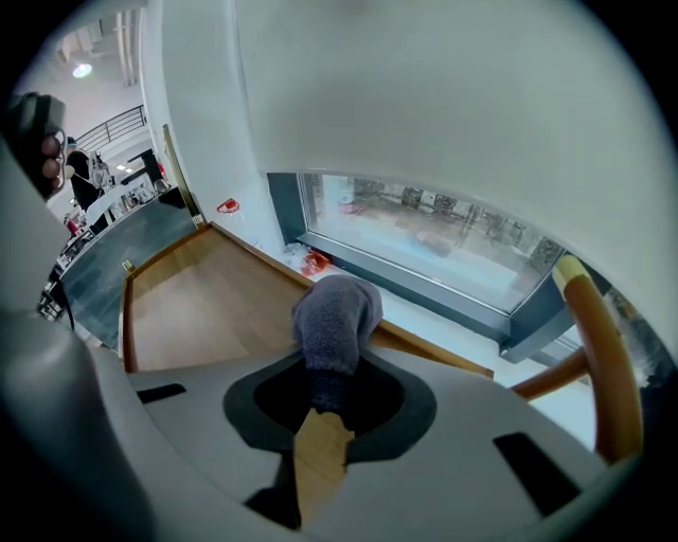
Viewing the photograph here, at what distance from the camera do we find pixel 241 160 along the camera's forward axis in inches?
16.08

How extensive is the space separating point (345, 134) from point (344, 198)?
0.523 meters

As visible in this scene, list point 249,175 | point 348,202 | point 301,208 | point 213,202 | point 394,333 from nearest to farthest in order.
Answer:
point 394,333, point 213,202, point 249,175, point 301,208, point 348,202

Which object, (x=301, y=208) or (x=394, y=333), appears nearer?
(x=394, y=333)

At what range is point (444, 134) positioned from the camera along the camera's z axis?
14.6 cm

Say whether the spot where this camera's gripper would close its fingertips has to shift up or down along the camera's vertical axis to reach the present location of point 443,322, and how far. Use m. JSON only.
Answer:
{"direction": "down", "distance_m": 0.116}

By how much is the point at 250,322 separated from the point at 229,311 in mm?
42

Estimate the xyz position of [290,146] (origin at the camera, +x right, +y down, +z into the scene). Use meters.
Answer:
(-0.106, -0.279, 0.316)

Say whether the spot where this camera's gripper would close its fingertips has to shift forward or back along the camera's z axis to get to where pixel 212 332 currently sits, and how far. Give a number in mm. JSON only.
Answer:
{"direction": "forward", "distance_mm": 62}

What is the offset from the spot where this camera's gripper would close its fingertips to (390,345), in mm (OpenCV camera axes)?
(64, 32, 47)

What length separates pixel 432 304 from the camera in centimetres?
42.4

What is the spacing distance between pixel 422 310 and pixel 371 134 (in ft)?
1.533

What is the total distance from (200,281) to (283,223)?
43.4 cm

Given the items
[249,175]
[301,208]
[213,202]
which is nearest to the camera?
[213,202]

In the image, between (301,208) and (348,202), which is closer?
(301,208)

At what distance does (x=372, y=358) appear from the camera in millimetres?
77

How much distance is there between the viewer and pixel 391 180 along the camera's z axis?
23.1 cm

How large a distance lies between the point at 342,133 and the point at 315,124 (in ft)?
0.231

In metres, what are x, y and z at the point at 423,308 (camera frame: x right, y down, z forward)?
(0.269, 0.134, 0.447)

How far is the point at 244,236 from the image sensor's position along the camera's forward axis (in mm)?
531

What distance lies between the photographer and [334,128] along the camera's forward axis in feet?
0.766

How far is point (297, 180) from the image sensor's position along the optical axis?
580mm

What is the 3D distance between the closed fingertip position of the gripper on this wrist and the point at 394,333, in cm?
8.4

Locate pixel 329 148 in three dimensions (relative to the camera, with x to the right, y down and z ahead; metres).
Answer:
(-0.012, -0.223, 0.264)

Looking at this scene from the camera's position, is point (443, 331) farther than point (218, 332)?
Yes

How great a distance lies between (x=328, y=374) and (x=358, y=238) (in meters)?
0.767

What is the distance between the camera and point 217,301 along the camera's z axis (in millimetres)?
206
